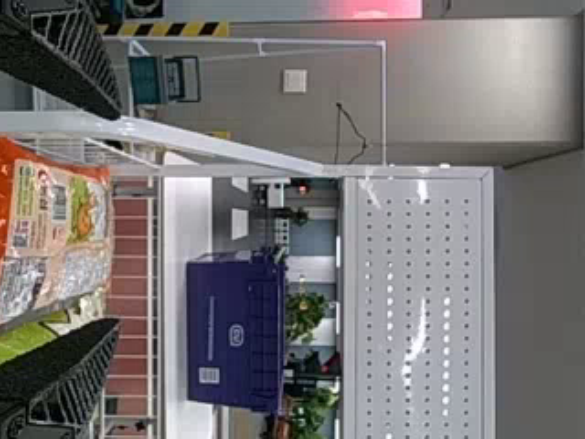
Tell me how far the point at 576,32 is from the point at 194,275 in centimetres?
230.0

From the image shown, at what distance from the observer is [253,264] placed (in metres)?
1.337

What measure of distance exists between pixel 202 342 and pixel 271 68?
4.936ft

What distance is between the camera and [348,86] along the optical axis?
7.095ft

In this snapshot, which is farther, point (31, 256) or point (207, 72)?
point (207, 72)

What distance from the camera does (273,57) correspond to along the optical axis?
216.2 cm

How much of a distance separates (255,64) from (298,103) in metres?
0.322

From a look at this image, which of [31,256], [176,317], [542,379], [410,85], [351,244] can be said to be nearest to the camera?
[31,256]

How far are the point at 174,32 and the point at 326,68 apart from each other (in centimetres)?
85.3

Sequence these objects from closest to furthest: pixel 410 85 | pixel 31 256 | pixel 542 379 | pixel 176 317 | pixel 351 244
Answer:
pixel 31 256 → pixel 351 244 → pixel 176 317 → pixel 410 85 → pixel 542 379

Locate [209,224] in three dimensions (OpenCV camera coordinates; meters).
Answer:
(-0.352, 0.019, 1.661)

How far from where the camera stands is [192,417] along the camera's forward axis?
1425 mm

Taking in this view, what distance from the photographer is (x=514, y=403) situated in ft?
8.759

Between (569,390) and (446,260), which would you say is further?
(569,390)

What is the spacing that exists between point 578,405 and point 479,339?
214.9 cm

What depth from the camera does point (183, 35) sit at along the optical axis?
2.106m

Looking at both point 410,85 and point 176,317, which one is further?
point 410,85

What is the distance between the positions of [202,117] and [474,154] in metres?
1.609

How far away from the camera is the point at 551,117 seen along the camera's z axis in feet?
6.911

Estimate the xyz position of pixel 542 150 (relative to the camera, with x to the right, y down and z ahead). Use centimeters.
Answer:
(141.2, -39.0, 227.8)

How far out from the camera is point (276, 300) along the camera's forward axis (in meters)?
1.331

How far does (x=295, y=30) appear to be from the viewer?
2.144 metres

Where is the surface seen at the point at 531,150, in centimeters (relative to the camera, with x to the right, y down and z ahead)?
(135.6, -39.2, 228.9)
